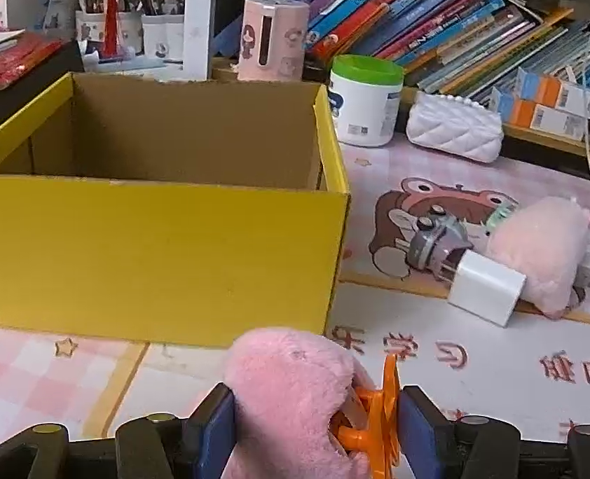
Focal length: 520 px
### Please tell me the depth of the small grey toy seen at <435, 245> as seen from the camera. In cm, please. Reply in plain English.
From the viewpoint of this photo, the small grey toy seen at <435, 245> is 40.8 centimeters away.

### closer to camera: the surface at <104, 147> or the surface at <96, 286>? Reply in plain English.
Between the surface at <104, 147> and the surface at <96, 286>, the one that comes first in depth is the surface at <96, 286>.

### am i right that the white tub seen at <365, 101> is further from camera than the pink plush hair clip seen at <287, 410>
yes

### In terms of distance from the camera, does the surface at <539, 54> exceed the surface at <359, 333>?
yes

### What depth does the camera see the white charger block seen at <488, 290> at? In cm, please. Reply in plain English.
The z-distance from the camera to the white charger block seen at <488, 290> is 36.4 centimeters.

### how far away is the pink plush toy seen at <544, 248> from the camera in this shot
In cm, please. Reply in plain English.
The distance from the camera to the pink plush toy seen at <544, 248> is 36.4 centimeters.

